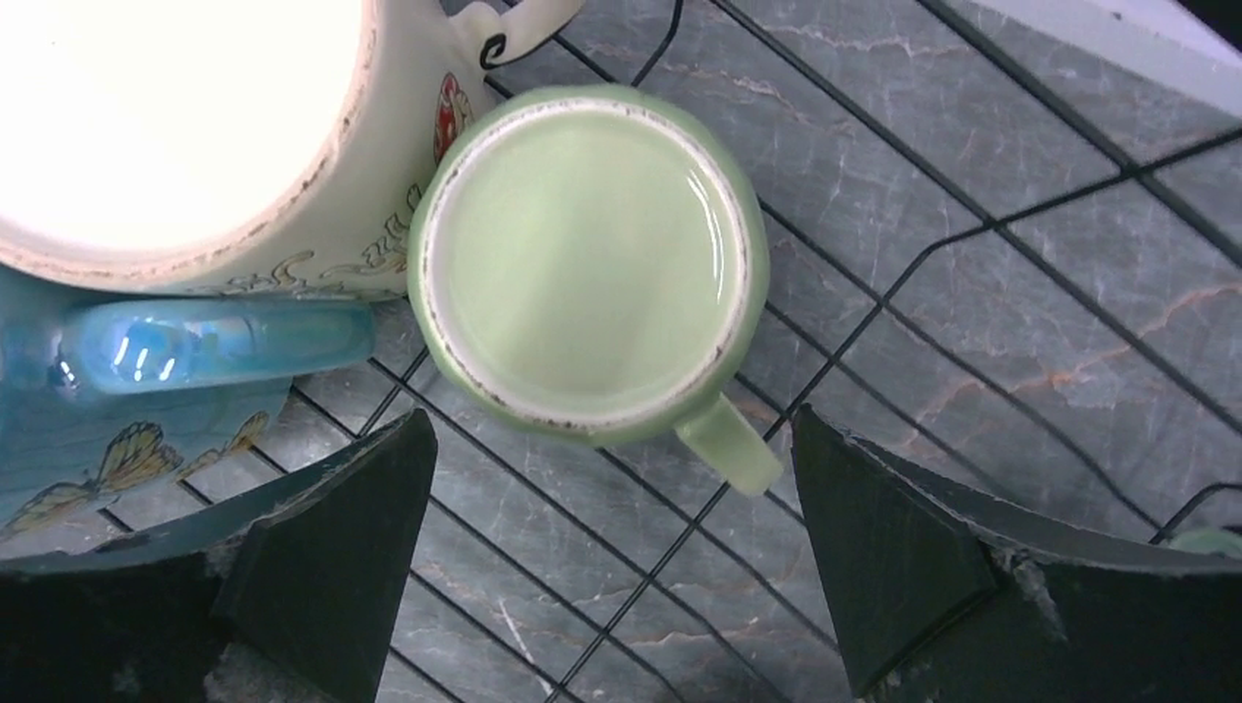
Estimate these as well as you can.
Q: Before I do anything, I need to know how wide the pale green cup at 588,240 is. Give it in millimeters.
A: 76 millimetres
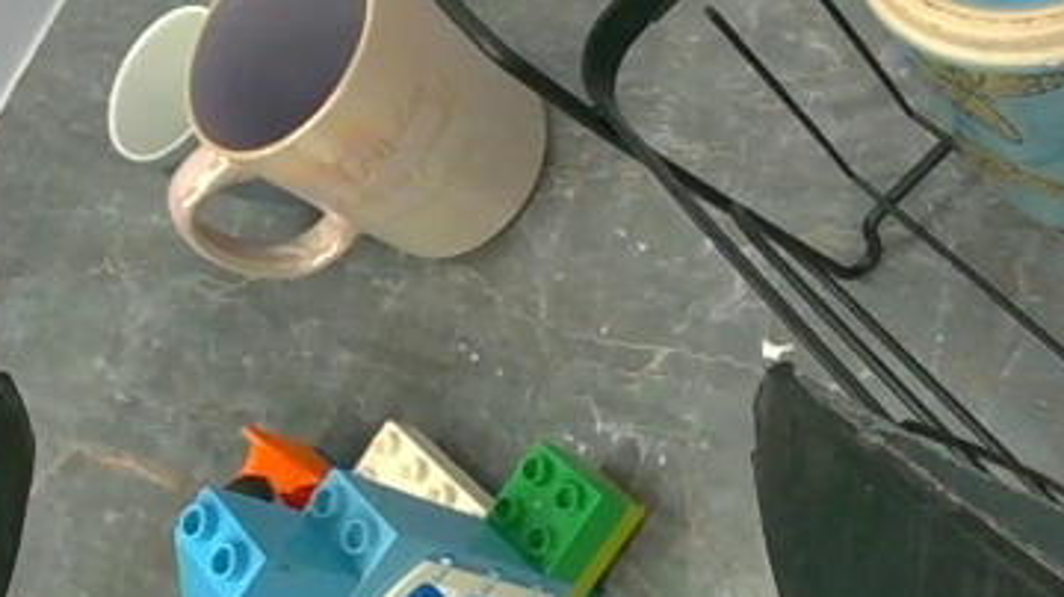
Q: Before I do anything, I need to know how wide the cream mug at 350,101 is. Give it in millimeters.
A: 129 millimetres
